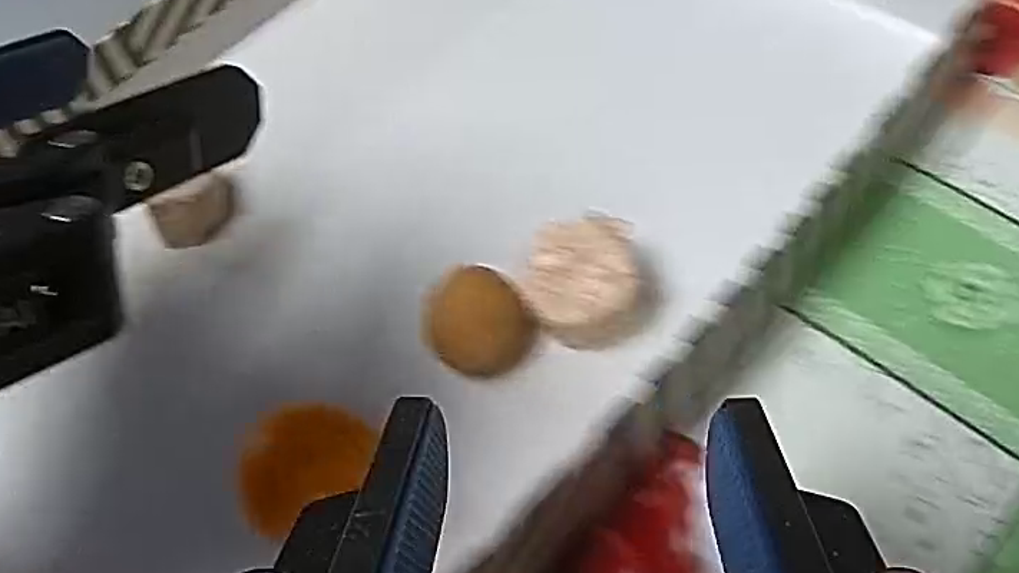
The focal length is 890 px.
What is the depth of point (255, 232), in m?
0.25
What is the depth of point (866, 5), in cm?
27.1
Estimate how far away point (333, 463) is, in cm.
17.3
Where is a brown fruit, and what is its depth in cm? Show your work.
Position in the image: (479, 325)
Edge pixels: (437, 283), (517, 363)
Size in pixels = sqrt((517 - 437)^2 + (363 - 283)^2) = 113 px
Physical size: about 2.6 cm
Depth = focal length * physical size / size in pixels = 890 * 2.6 / 113 = 20.5 cm
